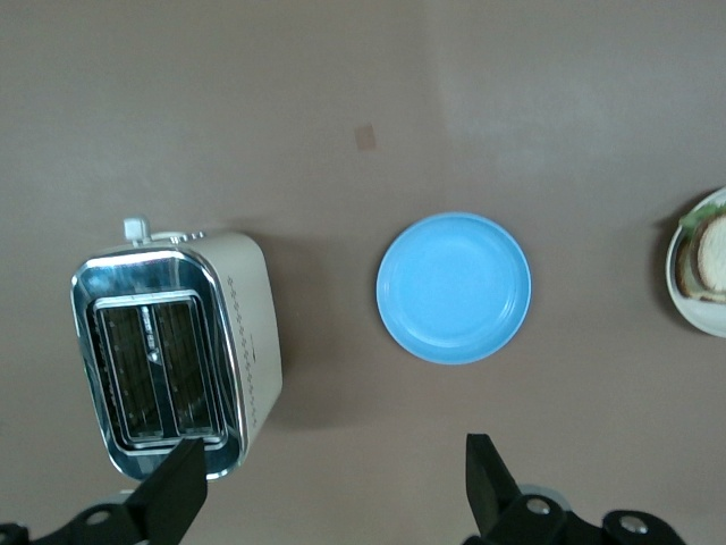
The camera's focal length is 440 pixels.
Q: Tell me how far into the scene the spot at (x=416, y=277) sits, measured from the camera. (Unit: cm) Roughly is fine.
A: 58 cm
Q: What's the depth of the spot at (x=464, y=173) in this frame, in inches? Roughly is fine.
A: 22 in
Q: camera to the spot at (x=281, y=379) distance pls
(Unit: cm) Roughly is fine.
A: 60 cm
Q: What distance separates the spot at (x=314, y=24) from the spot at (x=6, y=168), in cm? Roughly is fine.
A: 45 cm
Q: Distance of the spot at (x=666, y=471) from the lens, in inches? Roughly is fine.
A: 25 in
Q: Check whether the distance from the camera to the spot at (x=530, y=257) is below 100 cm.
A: Yes
